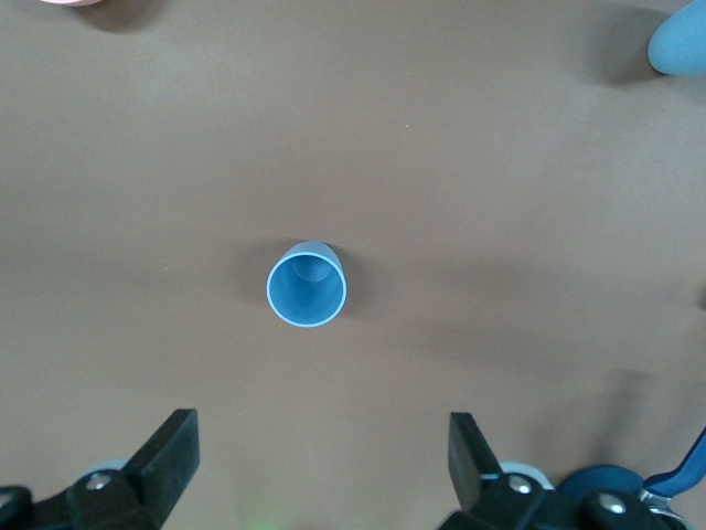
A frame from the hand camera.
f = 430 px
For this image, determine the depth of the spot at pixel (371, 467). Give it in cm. 61.1cm or so.
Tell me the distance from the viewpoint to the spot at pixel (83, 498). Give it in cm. 9.9cm from the camera.
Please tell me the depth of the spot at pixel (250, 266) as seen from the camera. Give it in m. Around 0.526m.
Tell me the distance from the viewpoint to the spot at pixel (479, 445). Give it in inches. Close to 4.8in.
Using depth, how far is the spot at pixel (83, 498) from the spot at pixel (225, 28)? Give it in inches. 18.7in
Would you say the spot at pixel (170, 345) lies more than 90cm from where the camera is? No.
